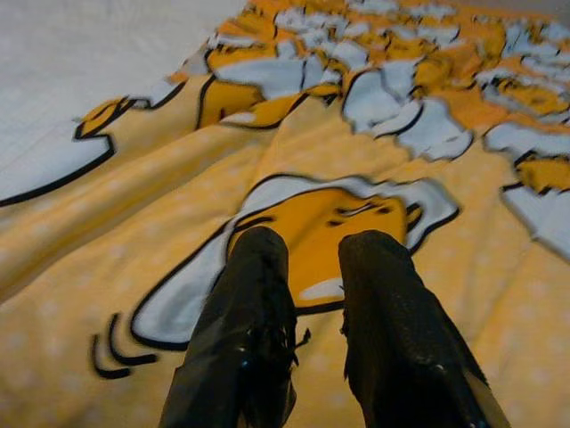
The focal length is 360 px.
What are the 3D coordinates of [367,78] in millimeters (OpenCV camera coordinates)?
(107, -171, 466)

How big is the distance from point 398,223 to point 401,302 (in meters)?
0.230

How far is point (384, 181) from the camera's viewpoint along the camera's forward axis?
1.091 ft

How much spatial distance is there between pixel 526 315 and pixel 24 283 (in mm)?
347

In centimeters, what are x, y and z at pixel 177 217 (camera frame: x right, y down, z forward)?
(-8.3, 0.5, 28.2)

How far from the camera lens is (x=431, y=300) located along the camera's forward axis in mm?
69

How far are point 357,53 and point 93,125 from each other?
1.467 ft

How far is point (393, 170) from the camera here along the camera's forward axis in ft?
1.142

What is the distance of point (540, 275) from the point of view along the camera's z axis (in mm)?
277

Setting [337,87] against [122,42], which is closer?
[337,87]

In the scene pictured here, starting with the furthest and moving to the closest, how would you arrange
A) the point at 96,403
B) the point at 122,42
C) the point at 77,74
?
the point at 122,42 > the point at 77,74 > the point at 96,403

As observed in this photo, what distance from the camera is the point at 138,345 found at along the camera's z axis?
8.96 inches

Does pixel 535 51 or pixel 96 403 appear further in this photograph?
pixel 535 51

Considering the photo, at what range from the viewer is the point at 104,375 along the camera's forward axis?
22.4cm

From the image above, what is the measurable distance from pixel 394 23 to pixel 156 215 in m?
0.764

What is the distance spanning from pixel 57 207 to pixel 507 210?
1.219 feet

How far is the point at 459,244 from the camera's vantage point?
287mm

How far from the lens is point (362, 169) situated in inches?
13.44

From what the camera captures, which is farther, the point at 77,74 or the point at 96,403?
the point at 77,74

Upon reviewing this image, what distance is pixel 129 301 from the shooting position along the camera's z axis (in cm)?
24.2

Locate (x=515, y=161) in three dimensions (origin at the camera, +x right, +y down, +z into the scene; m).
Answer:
(0.249, -0.052, 0.388)

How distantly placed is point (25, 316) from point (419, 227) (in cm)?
28.8

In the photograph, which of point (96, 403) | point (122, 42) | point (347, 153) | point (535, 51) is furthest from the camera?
point (535, 51)
